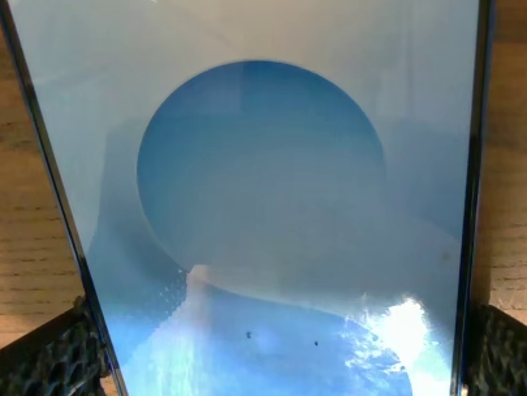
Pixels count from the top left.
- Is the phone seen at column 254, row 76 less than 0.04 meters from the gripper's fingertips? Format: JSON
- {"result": false}
